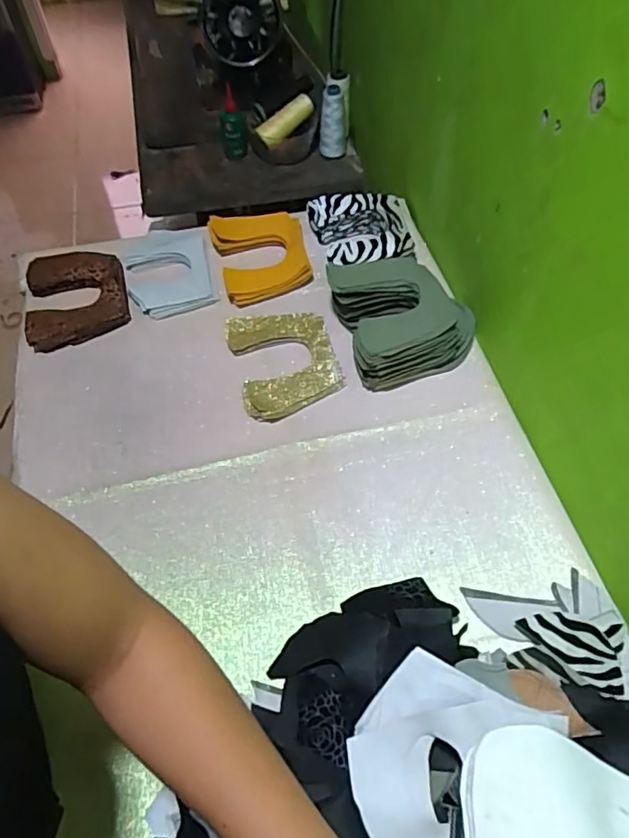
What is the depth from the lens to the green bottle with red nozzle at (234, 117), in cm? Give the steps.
Edges: (227, 82), (236, 161)
True size across the line of sight ~ 13.7 cm
Apparent size = sqrt((236 - 227)**2 + (161 - 82)**2) = 80 px
Focal length ~ 560 px
Distance from the camera = focal length * true size / apparent size = 560 * 13.7 / 80 = 95.9 cm
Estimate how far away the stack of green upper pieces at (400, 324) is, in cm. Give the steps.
Edges: (337, 317), (473, 317)
True size across the line of sight ~ 18.0 cm
Apparent size = 473 - 337 = 136 px
Distance from the camera = focal length * true size / apparent size = 560 * 18.0 / 136 = 74.1 cm
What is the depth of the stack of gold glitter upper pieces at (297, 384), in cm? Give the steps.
Edges: (248, 316), (276, 422)
True size across the line of sight ~ 14.2 cm
Apparent size = sqrt((276 - 248)**2 + (422 - 316)**2) = 110 px
Distance from the camera = focal length * true size / apparent size = 560 * 14.2 / 110 = 72.3 cm
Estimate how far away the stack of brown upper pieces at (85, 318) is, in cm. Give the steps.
Edges: (25, 317), (131, 317)
True size across the line of sight ~ 15.0 cm
Apparent size = 131 - 25 = 106 px
Distance from the camera = focal length * true size / apparent size = 560 * 15.0 / 106 = 79.2 cm
